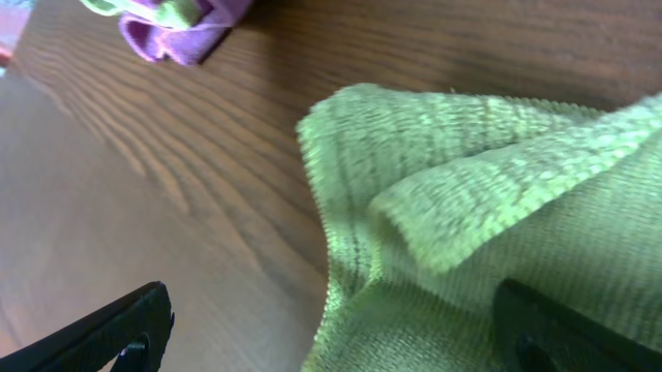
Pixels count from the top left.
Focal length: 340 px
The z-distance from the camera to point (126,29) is 24.4 centimeters.
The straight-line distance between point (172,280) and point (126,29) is 18.5 centimeters.
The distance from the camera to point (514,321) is 8.3 centimeters.
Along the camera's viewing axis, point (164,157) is 23.5 centimeters out.
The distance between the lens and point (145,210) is 23.2 centimeters.
